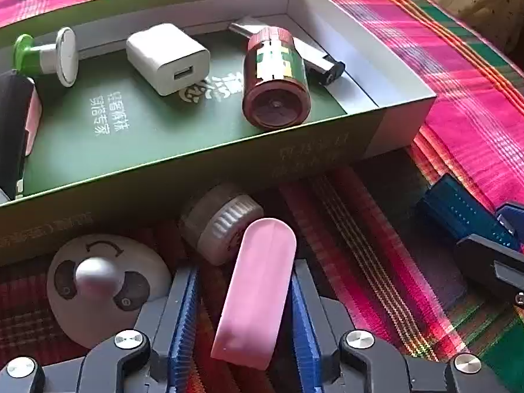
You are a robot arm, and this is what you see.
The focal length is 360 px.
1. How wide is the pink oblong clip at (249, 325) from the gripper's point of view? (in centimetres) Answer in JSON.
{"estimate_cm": 1.8}
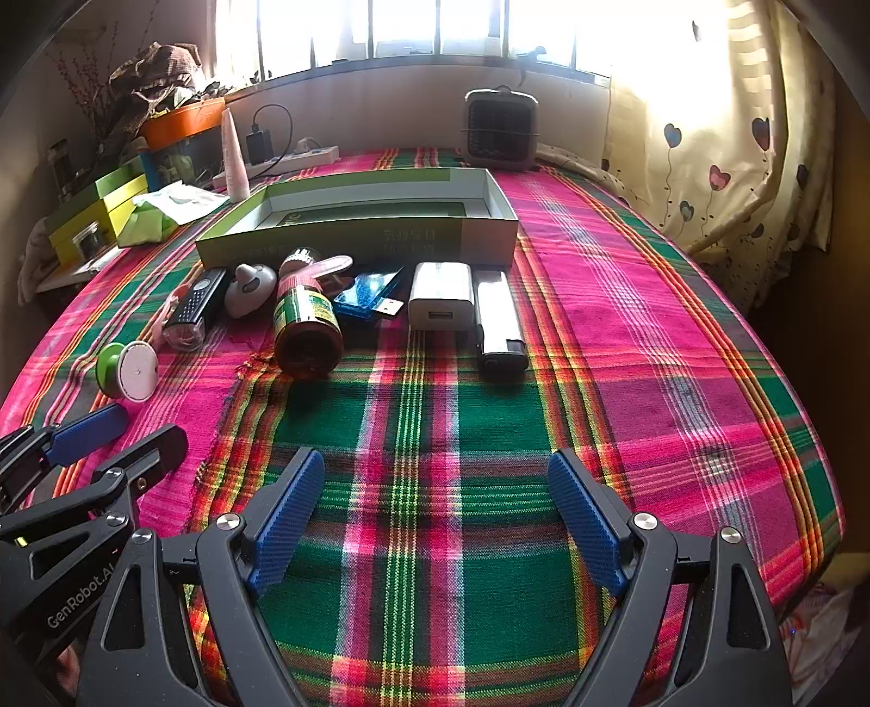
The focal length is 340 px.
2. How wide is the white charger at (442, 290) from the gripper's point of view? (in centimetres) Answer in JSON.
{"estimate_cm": 3.1}
